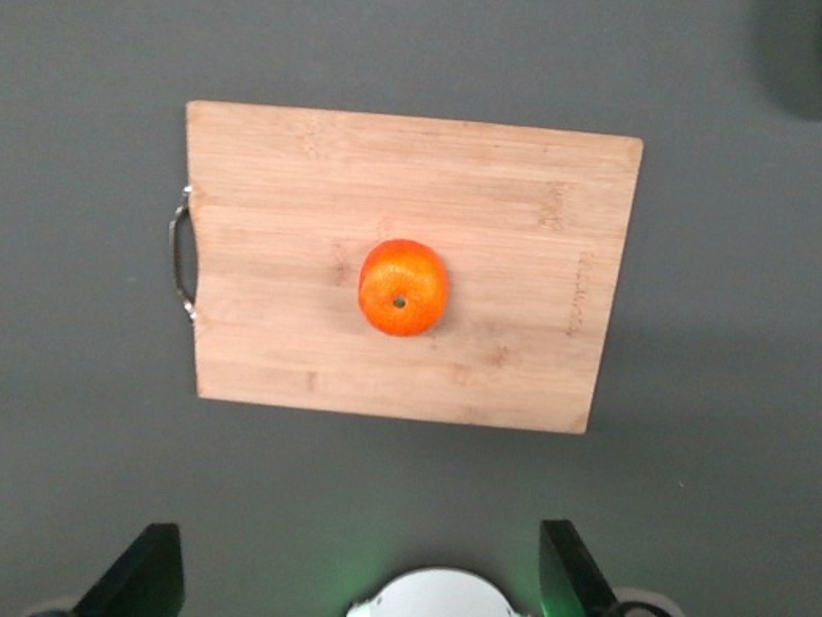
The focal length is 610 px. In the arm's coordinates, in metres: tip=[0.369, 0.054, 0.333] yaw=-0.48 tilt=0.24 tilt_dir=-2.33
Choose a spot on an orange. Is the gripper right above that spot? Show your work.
Orange: at (402, 283)
Where the gripper would land: (411, 296)
Offset right in the picture ~ -0.006 m
Offset up in the picture ~ 0.009 m
Picture right, in the arm's axes = (cos(yaw), sin(yaw)) = (cos(-0.48), sin(-0.48)) = (0.887, -0.462)
Picture up, in the arm's axes = (-sin(yaw), cos(yaw)) = (0.462, 0.887)
Move = offset right * picture right + offset up * picture up = -0.006 * (0.887, -0.462) + 0.009 * (0.462, 0.887) = (-0.001, 0.011) m
New position = tip + move = (0.369, 0.054) + (-0.001, 0.011) = (0.368, 0.065) m
Length of the move = sqrt((-0.001)**2 + 0.011**2) = 0.011 m
Lined up (within 0.02 m)? 0.011 < 0.02, so yes
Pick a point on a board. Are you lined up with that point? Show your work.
Board: at (299, 189)
Where the gripper would land: (411, 296)
Offset right in the picture ~ -0.085 m
Offset up in the picture ~ 0.070 m
Picture right, in the arm's axes = (cos(yaw), sin(yaw)) = (cos(-0.48), sin(-0.48)) = (0.887, -0.462)
Picture up, in the arm's axes = (-sin(yaw), cos(yaw)) = (0.462, 0.887)
Move = offset right * picture right + offset up * picture up = -0.085 * (0.887, -0.462) + 0.070 * (0.462, 0.887) = (-0.043, 0.101) m
New position = tip + move = (0.369, 0.054) + (-0.043, 0.101) = (0.326, 0.155) m
Length of the move = sqrt((-0.043)**2 + 0.101**2) = 0.110 m
Lined up (within 0.02 m)? 0.110 >= 0.02, so no
